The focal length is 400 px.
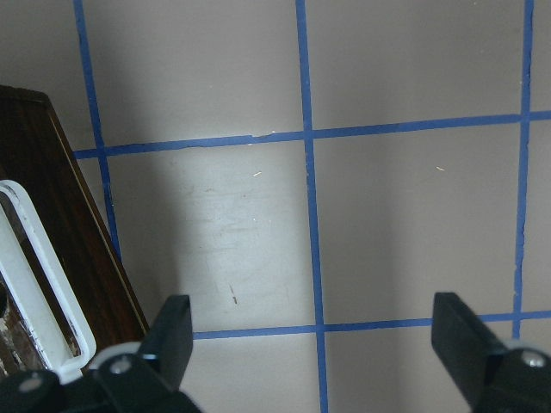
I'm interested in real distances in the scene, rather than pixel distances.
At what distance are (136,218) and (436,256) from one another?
0.356 metres

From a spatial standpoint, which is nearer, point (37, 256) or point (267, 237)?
point (37, 256)

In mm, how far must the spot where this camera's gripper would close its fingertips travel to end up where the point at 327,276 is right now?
330

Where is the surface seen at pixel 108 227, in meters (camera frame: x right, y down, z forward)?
(-0.206, 0.026, 0.477)

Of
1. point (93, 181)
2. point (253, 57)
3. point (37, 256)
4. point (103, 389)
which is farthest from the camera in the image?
point (93, 181)

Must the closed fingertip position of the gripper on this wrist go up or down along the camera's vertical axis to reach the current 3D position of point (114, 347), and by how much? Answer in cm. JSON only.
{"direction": "down", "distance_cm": 10.9}

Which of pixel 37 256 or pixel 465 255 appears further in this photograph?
pixel 465 255

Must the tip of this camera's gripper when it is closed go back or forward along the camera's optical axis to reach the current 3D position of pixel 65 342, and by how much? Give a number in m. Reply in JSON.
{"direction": "forward", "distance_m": 0.185}

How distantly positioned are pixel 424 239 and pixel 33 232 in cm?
39.3

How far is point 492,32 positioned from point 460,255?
9.71 inches

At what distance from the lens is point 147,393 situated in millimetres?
85

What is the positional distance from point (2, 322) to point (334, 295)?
332 millimetres

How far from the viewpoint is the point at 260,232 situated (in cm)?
47.5

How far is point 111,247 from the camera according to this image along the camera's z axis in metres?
0.476

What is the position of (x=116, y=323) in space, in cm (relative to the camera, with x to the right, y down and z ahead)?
(-18.1, 13.0, 43.9)

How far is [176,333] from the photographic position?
123 mm

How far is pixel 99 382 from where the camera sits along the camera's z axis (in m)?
0.092

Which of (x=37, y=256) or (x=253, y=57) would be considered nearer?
(x=37, y=256)

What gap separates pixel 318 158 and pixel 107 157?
243 mm

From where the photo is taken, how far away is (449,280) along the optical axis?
47.9cm

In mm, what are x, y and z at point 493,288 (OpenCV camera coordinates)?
(252, 99, 479)

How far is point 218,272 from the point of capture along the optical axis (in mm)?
486

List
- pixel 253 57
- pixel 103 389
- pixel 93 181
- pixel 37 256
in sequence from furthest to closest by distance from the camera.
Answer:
pixel 93 181 → pixel 253 57 → pixel 37 256 → pixel 103 389

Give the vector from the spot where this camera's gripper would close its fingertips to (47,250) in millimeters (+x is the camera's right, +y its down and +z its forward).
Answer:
(-197, -3, 159)

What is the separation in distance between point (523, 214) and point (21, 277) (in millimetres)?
508

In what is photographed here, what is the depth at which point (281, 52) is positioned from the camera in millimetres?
434

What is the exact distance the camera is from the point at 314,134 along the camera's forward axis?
450 millimetres
